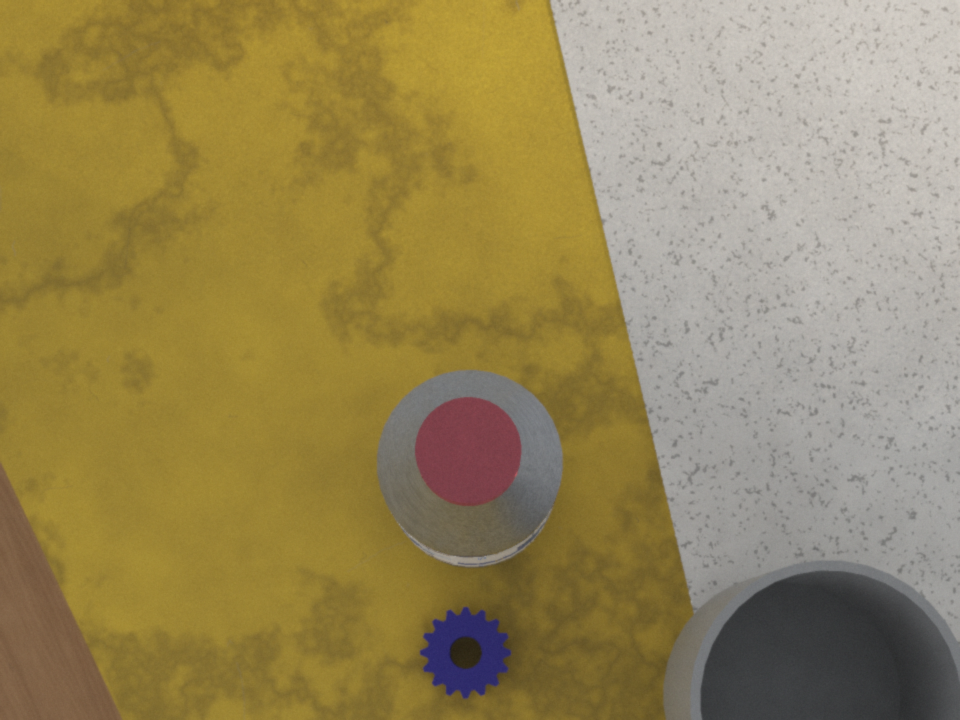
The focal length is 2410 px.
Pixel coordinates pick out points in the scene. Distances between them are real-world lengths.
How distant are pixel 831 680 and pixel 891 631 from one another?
0.033 meters

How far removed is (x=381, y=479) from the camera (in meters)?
0.719

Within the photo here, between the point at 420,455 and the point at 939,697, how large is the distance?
7.10 inches

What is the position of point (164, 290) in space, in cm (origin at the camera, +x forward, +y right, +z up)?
(82.5, -10.8, 2.4)

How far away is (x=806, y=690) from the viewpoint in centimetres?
80.2

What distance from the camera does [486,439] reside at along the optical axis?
679 millimetres

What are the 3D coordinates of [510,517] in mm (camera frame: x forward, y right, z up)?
(706, 9, -46)

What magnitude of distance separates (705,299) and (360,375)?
12.0 cm

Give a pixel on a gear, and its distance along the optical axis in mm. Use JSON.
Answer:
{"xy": [445, 643], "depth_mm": 792}

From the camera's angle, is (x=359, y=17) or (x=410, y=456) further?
(x=359, y=17)

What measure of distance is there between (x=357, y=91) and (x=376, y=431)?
118mm

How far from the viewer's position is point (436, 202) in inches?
32.61

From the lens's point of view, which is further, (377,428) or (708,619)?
(377,428)

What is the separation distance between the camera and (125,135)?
83.2cm

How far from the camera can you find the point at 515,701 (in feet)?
2.648

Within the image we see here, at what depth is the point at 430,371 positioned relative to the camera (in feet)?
2.694

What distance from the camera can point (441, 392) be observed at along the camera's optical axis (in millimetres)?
712
